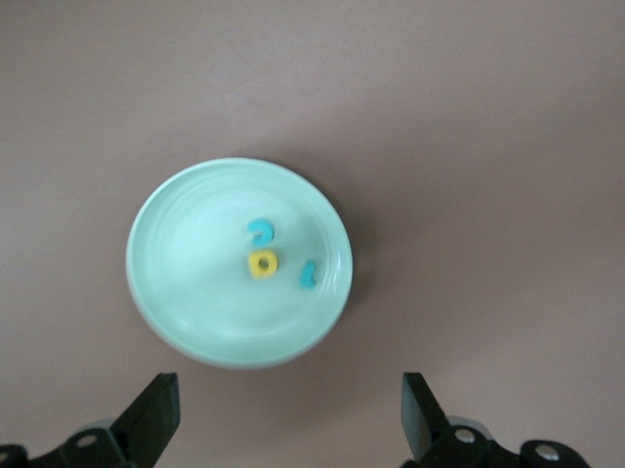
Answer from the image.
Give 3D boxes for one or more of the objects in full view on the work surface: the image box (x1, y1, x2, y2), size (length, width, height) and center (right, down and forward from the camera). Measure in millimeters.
1. light turquoise plate: [126, 158, 353, 369]; [193, 192, 23]; [-64, 30, 348] mm

